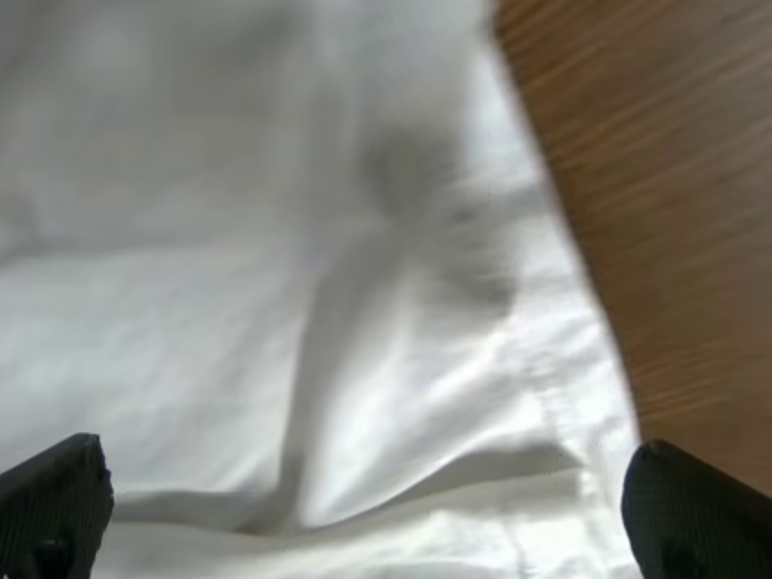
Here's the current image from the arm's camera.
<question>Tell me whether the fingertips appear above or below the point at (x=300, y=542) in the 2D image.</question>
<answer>In the 2D image, the fingertips are above the point at (x=300, y=542).</answer>
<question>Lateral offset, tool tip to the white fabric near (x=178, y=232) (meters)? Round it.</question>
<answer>The lateral move that lines the hand up with the white fabric near (x=178, y=232) is 0.04 meters left.</answer>
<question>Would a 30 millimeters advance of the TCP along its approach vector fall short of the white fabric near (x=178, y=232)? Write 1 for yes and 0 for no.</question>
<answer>1</answer>
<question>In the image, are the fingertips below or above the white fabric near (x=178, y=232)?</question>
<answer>The fingertips appear below the white fabric near (x=178, y=232) in the image.</answer>
